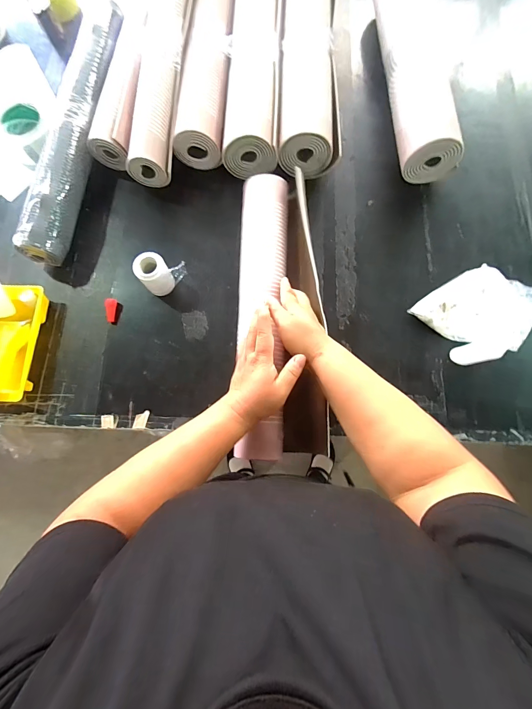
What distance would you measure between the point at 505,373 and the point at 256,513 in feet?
1.73

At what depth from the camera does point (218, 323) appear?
555mm

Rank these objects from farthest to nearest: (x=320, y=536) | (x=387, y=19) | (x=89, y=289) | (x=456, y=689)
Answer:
(x=387, y=19) > (x=89, y=289) > (x=320, y=536) > (x=456, y=689)

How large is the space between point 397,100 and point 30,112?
0.76m

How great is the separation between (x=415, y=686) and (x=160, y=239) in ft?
2.25

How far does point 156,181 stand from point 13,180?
313 mm

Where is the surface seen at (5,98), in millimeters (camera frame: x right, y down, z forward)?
(-574, -564, 672)

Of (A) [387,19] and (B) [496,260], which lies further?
(A) [387,19]

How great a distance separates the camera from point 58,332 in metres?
0.57

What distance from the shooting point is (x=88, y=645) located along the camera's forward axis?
160mm

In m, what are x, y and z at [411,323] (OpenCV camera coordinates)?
(0.271, -0.058, 0.568)

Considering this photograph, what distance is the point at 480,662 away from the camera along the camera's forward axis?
14.5 centimetres

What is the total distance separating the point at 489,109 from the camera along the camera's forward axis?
71.2cm

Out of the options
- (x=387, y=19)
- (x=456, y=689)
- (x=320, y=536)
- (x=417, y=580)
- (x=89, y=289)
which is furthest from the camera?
(x=387, y=19)

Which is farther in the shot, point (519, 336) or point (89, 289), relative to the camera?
point (89, 289)

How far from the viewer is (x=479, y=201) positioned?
0.64 meters

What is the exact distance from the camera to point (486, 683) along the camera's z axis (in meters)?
0.14

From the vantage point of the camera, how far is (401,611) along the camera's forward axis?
6.85 inches

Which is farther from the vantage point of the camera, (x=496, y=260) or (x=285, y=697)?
(x=496, y=260)

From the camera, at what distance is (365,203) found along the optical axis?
622 mm

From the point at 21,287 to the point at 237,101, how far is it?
1.749 ft

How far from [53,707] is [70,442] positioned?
5.051 feet

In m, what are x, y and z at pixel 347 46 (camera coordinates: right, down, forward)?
(0.194, -0.730, 0.722)
